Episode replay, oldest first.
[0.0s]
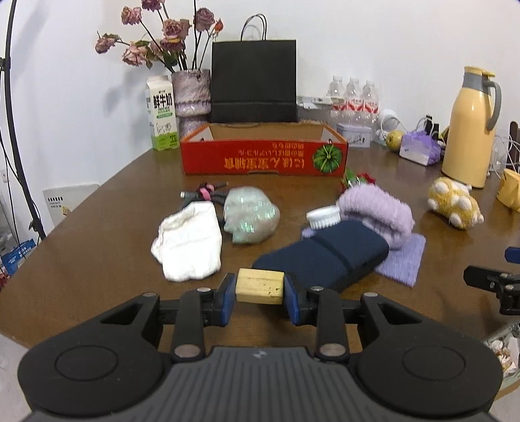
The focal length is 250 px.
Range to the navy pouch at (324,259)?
about 212 mm
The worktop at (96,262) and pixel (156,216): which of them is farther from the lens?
pixel (156,216)
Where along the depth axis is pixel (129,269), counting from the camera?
about 243 mm
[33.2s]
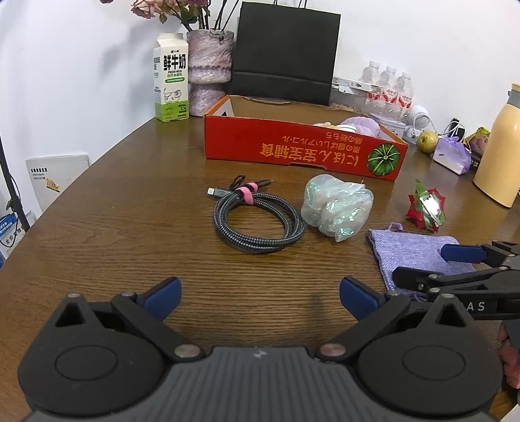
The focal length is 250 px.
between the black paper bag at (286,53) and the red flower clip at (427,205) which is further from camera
the black paper bag
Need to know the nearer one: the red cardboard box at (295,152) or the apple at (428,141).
the red cardboard box
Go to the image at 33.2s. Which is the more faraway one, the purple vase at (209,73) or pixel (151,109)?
pixel (151,109)
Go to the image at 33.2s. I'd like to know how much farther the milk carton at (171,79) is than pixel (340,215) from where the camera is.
about 299 mm
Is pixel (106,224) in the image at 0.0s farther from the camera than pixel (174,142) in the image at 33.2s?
no
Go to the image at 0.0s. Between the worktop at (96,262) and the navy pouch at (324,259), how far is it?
about 259 mm
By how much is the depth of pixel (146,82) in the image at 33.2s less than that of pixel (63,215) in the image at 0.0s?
335 mm
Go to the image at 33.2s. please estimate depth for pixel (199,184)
about 314 mm
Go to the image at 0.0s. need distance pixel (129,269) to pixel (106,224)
about 131 mm
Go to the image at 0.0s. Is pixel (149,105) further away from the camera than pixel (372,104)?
no
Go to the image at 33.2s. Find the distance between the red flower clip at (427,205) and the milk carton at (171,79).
about 585 mm
